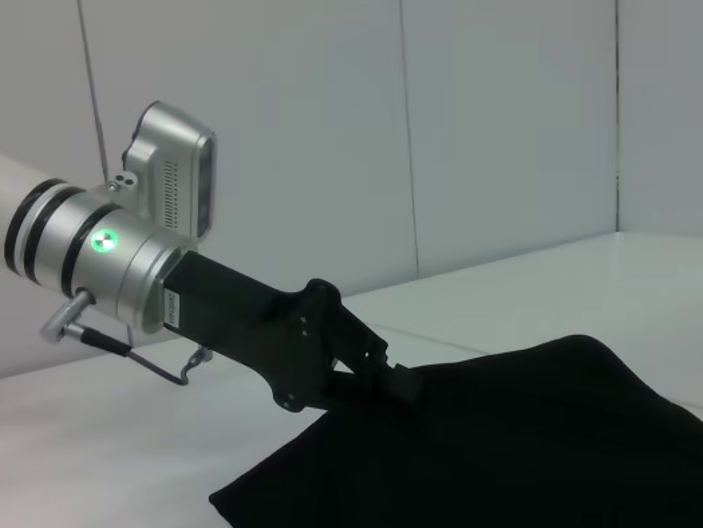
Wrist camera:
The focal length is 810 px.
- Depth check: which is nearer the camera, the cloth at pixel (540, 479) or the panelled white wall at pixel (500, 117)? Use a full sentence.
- From the camera's viewpoint, the closer of the cloth at pixel (540, 479) and the panelled white wall at pixel (500, 117) is the cloth.
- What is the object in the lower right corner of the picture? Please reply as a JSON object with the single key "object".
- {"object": "black cloth"}
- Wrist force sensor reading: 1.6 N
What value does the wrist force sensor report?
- The wrist force sensor reports 1.6 N.
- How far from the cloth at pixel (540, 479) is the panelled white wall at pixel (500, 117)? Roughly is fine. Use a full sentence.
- distance from the panelled white wall at pixel (500, 117) to the cloth at pixel (540, 479) is roughly 73 centimeters
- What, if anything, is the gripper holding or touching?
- The gripper is touching a piece of black fabric.
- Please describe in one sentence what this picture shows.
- A silver robotic arm with a black gripper and a mounted camera-like device reaches from the left to a piece of black cloth on a white surface, with pale panelled walls behind it.
